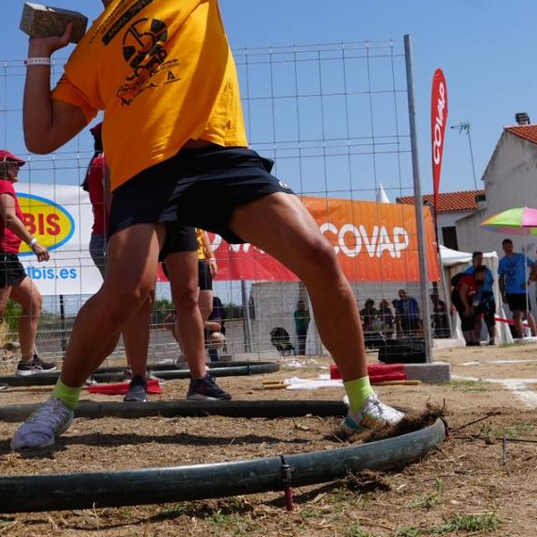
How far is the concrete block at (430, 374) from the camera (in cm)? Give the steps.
Edge pixels: (405, 375), (450, 372)
Actual size ≈ 32.2 cm
Apparent size = √((450 - 405)² + (375 - 372)²) = 45 px
Focal length ≈ 910 px
Distance from the camera = focal length · actual size / apparent size = 910 · 32.2 / 45 = 651.2 cm
